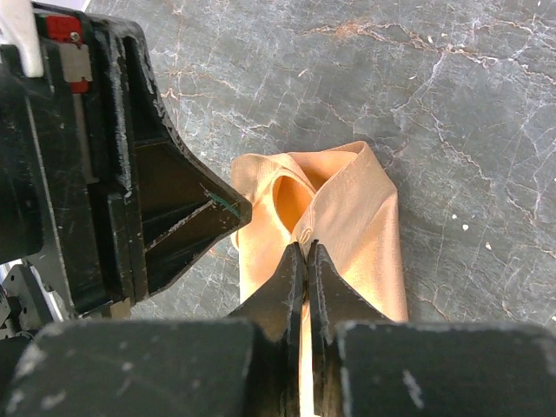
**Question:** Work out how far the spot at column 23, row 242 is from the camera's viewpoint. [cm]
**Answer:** 11.7 cm

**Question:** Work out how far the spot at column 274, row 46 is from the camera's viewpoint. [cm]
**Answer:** 25.2 cm

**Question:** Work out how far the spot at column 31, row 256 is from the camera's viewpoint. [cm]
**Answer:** 13.7 cm

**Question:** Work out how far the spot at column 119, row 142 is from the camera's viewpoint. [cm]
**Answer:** 12.1 cm

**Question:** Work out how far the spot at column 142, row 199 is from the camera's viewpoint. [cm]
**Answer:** 14.9 cm

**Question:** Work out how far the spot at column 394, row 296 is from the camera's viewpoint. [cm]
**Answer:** 18.7 cm

